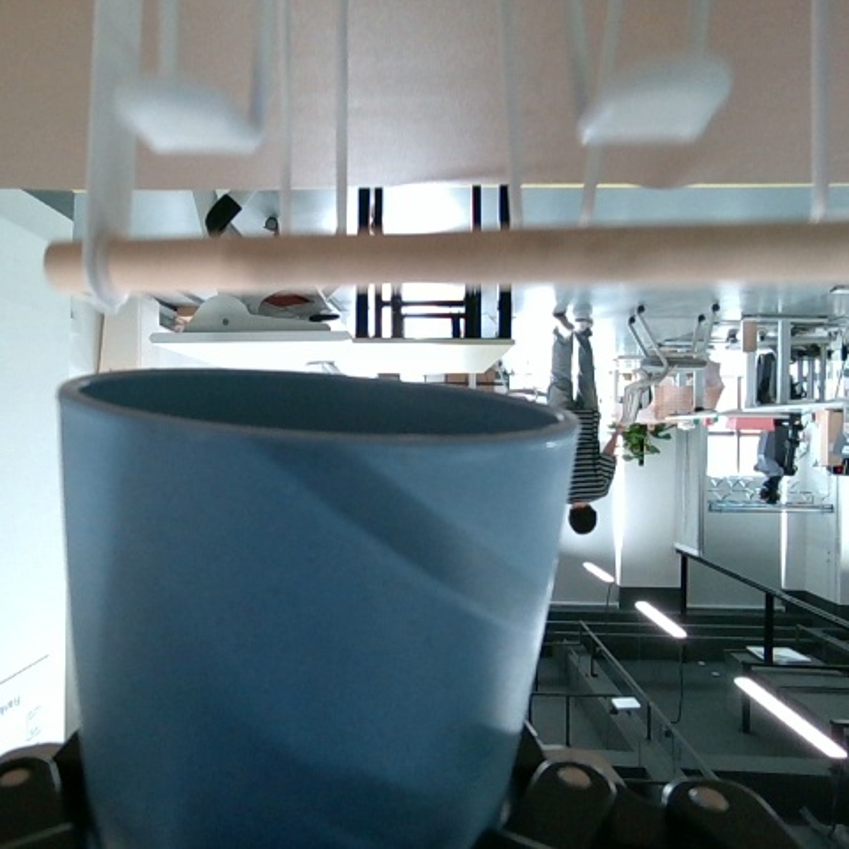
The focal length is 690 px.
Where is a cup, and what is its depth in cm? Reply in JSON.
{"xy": [312, 558], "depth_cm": 7.6}
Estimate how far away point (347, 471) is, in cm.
7.4
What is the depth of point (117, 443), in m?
0.080
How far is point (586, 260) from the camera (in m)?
0.147
